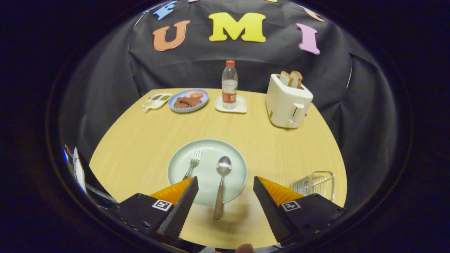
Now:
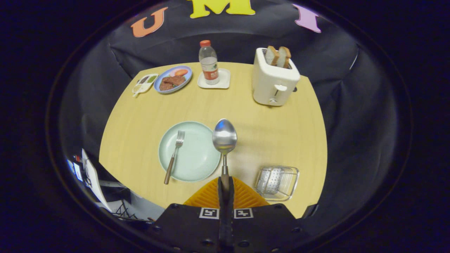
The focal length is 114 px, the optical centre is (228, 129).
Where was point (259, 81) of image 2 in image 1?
[279, 101]
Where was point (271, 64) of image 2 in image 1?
[287, 85]
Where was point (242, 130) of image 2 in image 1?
[265, 151]
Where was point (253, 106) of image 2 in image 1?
[272, 129]
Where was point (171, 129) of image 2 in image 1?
[186, 146]
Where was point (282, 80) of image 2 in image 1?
[299, 99]
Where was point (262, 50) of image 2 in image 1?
[276, 76]
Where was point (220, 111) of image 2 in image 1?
[240, 133]
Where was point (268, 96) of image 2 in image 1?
[287, 116]
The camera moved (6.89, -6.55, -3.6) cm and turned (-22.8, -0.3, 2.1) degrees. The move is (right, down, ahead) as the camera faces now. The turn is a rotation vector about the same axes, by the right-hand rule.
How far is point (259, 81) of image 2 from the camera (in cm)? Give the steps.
Match in image 1: (279, 101)
Lens distortion: too large to triangulate
Estimated depth ≈ 30.7 cm
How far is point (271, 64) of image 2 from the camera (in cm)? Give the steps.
Match in image 1: (287, 85)
Lens distortion: too large to triangulate
Estimated depth ≈ 27.8 cm
